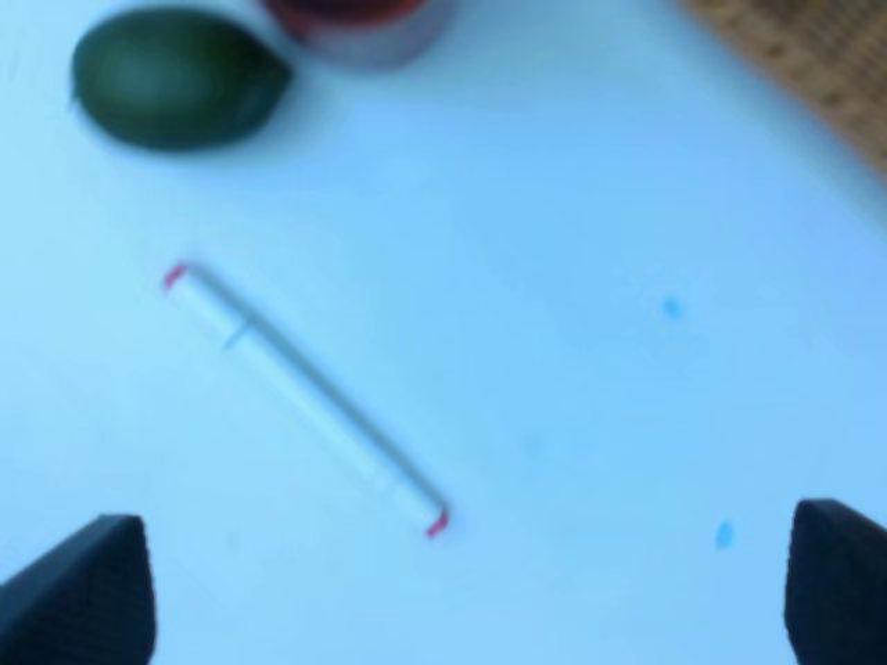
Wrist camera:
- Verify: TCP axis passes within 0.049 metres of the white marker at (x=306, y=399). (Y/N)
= N
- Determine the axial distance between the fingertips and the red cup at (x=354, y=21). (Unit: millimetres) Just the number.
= 192
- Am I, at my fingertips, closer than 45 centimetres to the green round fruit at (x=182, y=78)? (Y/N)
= Y
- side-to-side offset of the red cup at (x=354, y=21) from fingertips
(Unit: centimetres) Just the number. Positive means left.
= +3.2
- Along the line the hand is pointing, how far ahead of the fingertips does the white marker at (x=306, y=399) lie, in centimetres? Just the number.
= 21.0
